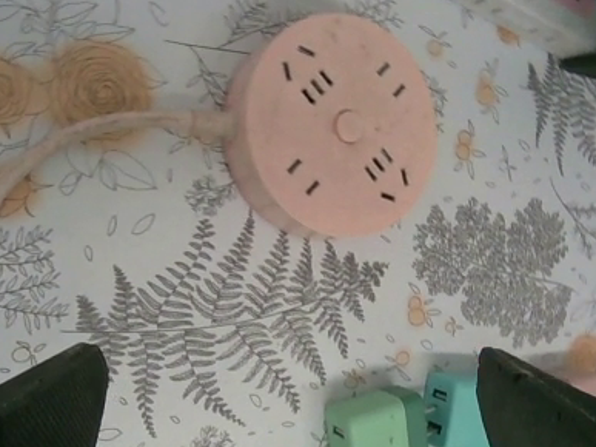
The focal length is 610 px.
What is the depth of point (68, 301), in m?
0.25
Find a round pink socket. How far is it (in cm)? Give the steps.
Location: (331, 148)
Endpoints: (331, 14), (331, 236)
Span in pixels = 236 − 14 = 222 px
True span ≈ 9.8 cm
Distance = focal length × true span ÷ span in pixels = 610 × 9.8 ÷ 222 = 26.9 cm
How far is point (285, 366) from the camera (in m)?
0.30
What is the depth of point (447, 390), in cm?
32.1
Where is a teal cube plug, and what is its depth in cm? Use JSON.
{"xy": [455, 426], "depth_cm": 31.6}
